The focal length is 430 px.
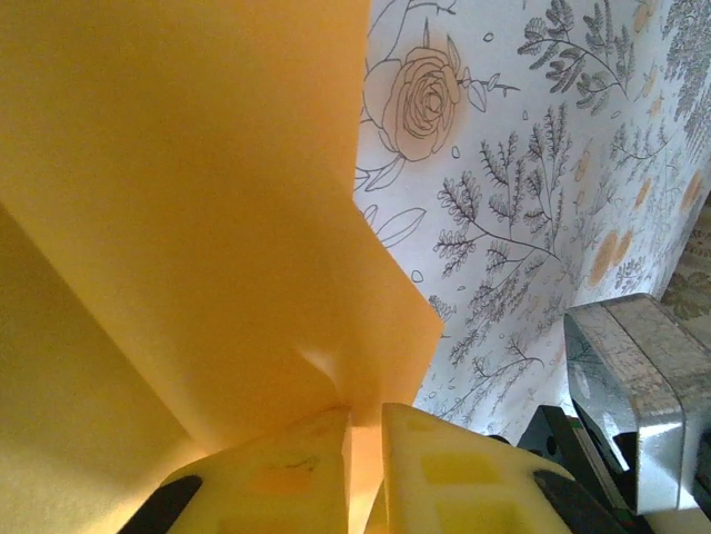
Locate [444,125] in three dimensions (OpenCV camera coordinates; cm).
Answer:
(2.2, -3.7, 11.2)

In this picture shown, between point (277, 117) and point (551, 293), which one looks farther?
point (551, 293)

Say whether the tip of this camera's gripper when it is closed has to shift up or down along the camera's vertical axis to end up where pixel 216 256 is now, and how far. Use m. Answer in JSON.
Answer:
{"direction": "up", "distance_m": 0.036}

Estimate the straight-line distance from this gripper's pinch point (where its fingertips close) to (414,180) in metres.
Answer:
0.061

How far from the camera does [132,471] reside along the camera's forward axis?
0.075 metres

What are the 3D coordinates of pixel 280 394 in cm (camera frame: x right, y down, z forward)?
(-1.5, 2.4, 8.1)

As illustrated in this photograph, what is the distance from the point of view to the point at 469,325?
0.167m

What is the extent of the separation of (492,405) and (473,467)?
168 millimetres

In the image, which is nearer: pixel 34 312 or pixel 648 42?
pixel 34 312

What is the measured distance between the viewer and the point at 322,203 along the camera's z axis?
0.248ft

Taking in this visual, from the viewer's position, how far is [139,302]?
0.064 m

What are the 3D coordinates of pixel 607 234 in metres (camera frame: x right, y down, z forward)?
(0.149, -0.020, 0.258)

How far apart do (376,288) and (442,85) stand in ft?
0.181

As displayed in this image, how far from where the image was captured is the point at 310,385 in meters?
0.084

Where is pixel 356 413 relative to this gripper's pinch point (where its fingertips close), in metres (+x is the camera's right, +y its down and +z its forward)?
(-0.003, -0.002, 0.002)

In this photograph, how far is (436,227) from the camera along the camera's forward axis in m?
0.127

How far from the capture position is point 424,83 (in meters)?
0.101

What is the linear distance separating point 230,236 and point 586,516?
6.2cm

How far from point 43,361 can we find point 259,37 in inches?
2.19

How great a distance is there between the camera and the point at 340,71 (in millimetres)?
78

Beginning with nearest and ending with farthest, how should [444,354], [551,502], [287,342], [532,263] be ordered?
[551,502] < [287,342] < [444,354] < [532,263]

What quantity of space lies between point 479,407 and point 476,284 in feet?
0.269

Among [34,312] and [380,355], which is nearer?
[34,312]

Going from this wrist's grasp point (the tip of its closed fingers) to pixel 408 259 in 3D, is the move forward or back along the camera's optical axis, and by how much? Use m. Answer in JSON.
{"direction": "forward", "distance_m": 0.029}

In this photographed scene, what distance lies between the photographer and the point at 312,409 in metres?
0.086

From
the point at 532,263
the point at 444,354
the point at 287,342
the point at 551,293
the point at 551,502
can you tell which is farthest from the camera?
the point at 551,293

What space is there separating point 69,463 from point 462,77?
4.57 inches
